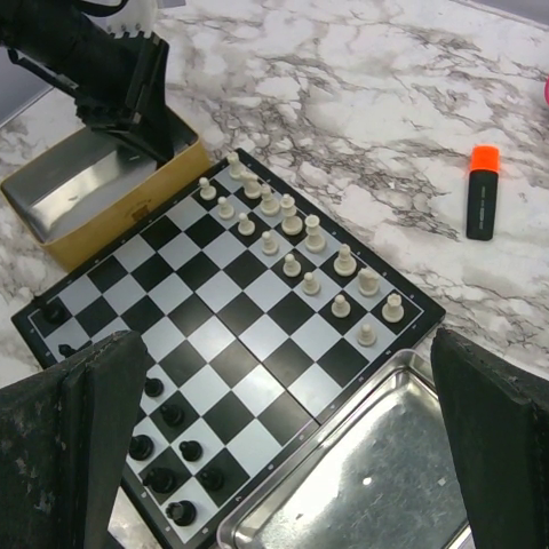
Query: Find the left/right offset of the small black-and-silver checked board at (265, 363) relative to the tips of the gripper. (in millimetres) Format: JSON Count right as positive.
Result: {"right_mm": -26}
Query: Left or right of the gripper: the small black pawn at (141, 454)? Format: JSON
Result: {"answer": "left"}
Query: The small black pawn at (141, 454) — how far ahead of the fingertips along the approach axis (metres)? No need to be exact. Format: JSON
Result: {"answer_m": 0.06}
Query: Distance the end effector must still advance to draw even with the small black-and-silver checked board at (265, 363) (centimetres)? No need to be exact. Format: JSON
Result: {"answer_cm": 13}
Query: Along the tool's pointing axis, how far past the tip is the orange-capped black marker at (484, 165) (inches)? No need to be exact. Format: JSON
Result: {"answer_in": 12}
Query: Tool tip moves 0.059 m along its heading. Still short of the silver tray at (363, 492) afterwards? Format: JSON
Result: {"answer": false}
